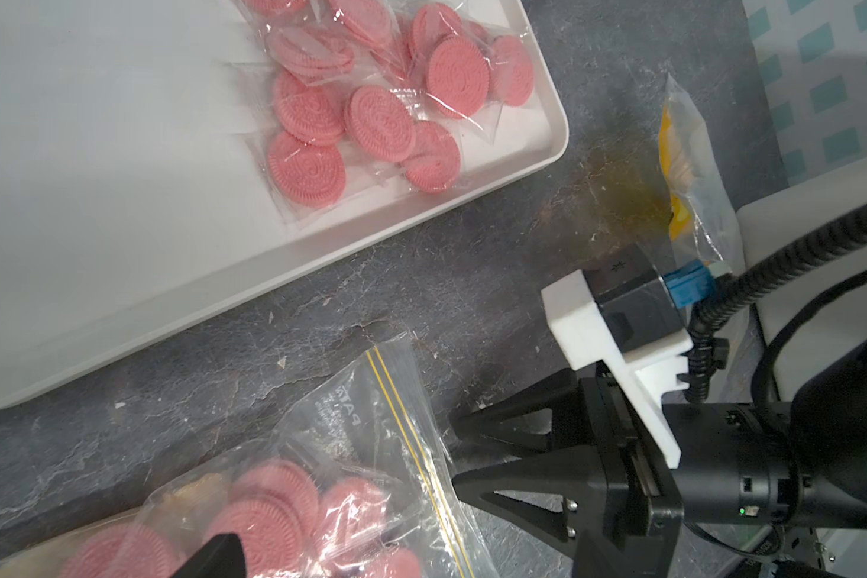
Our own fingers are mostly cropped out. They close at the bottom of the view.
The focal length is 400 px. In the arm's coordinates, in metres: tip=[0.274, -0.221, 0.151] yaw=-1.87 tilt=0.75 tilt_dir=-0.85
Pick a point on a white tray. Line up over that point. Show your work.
White tray: pixel (53, 212)
Going straight down, the gripper lands at: (305, 476)
Gap right in the image ≈ -0.115 m
Gap up in the image ≈ 0.114 m
Image right, in the arm's axes = (cos(yaw), sin(yaw)) = (cos(-1.87), sin(-1.87)) = (-0.295, -0.956)
Image up, in the arm's axes = (-sin(yaw), cos(yaw)) = (0.956, -0.295)
Move = gap right · image right + gap up · image up = -0.115 · (-0.295, -0.956) + 0.114 · (0.956, -0.295) = (0.143, 0.076) m
New position = tip + move = (0.274, -0.221) + (0.143, 0.076) = (0.417, -0.145) m
Distance to move = √(0.143² + 0.076²) = 0.162 m
Lined up to begin with (within 0.02 m)? 0.162 ≥ 0.02, so no
